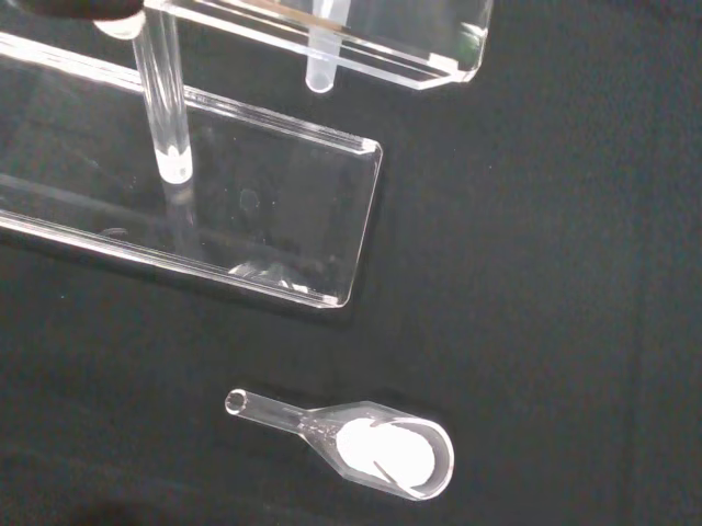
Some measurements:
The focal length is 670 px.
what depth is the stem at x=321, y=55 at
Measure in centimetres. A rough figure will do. 17
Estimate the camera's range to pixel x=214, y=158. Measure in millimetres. 347
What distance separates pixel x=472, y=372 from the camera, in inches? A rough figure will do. 13
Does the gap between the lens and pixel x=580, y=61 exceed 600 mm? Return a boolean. False
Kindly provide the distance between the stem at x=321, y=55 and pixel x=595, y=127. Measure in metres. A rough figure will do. 0.28
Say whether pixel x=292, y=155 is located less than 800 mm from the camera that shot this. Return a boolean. True
